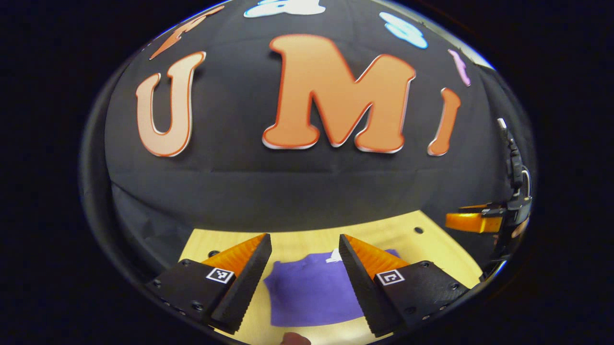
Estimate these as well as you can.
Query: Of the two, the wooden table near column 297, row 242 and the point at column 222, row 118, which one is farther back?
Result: the wooden table near column 297, row 242
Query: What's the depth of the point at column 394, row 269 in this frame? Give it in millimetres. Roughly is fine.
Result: 70 millimetres
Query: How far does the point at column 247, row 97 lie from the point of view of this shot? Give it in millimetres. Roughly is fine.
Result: 280 millimetres
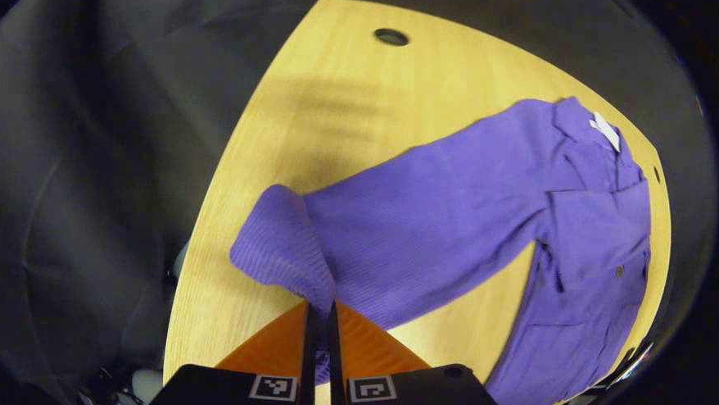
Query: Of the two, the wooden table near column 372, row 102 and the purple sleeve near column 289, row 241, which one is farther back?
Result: the wooden table
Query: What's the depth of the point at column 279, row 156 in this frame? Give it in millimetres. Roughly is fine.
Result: 228 millimetres
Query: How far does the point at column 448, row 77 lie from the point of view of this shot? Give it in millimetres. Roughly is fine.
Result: 294 millimetres
